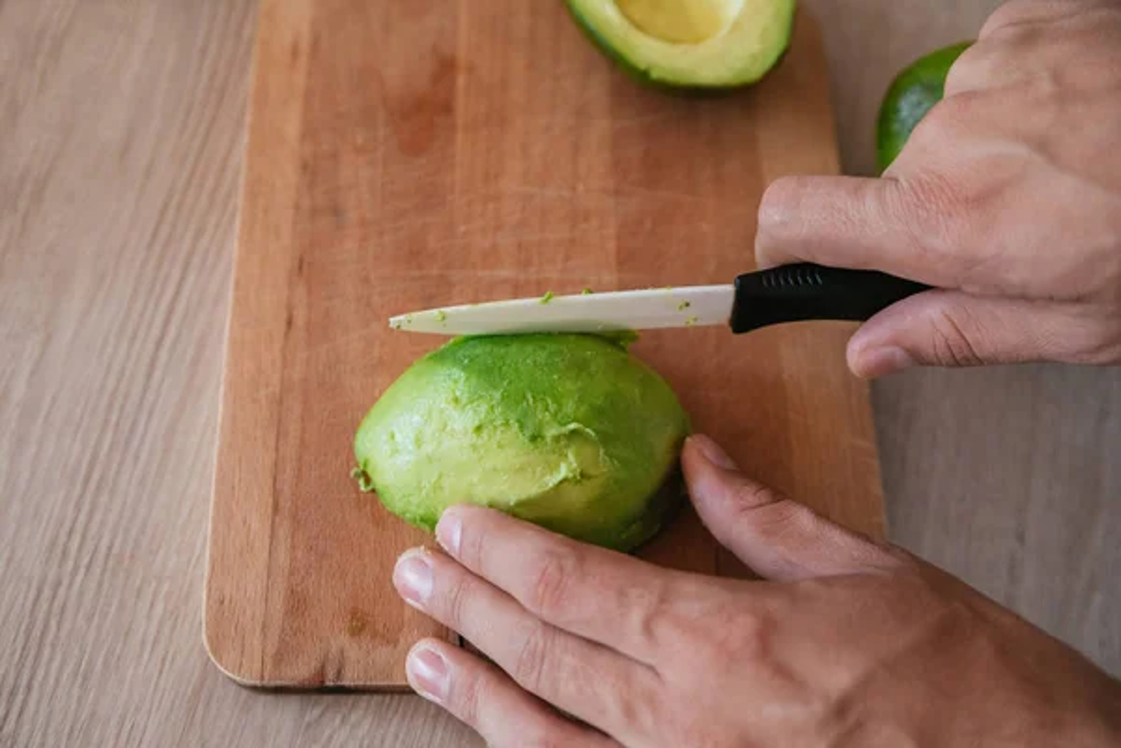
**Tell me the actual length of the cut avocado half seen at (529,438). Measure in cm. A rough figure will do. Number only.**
9

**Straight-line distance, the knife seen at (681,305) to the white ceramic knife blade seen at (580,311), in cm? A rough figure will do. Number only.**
3

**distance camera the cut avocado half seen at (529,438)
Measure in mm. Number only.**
465

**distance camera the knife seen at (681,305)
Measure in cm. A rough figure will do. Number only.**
49

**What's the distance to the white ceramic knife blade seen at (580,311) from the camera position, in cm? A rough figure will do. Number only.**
48

